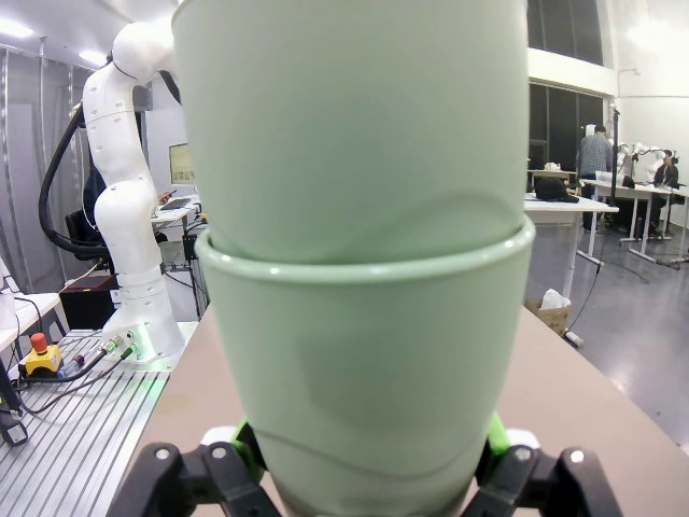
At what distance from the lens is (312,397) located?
0.074 meters

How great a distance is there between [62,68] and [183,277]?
3214 millimetres

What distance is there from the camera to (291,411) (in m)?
0.078

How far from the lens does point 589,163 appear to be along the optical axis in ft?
11.754

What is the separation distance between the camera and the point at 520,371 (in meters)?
0.481

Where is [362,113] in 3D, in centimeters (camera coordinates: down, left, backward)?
(-2.4, -0.2, -5.4)

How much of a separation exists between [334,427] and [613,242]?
5.666 meters

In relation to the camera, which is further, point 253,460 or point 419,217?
point 253,460

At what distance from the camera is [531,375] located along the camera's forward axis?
467 millimetres

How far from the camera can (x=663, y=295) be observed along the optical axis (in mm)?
2702

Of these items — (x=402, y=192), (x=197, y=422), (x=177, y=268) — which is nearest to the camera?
(x=402, y=192)

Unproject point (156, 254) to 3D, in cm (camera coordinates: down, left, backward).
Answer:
(-4.0, 41.3, -77.3)

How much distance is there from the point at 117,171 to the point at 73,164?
4.107 meters

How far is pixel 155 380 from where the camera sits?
721 millimetres

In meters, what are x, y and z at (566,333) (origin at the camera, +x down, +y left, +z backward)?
(0.400, -1.470, -2.250)

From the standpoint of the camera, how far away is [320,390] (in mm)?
72

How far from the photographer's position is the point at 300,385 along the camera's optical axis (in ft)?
0.239

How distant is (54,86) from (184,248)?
293.3cm

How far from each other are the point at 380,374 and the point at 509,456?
49mm

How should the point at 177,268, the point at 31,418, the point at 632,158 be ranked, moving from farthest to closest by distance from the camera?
the point at 632,158
the point at 177,268
the point at 31,418

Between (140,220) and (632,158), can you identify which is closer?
(140,220)

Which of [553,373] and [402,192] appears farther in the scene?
[553,373]

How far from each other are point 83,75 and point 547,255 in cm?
598.6
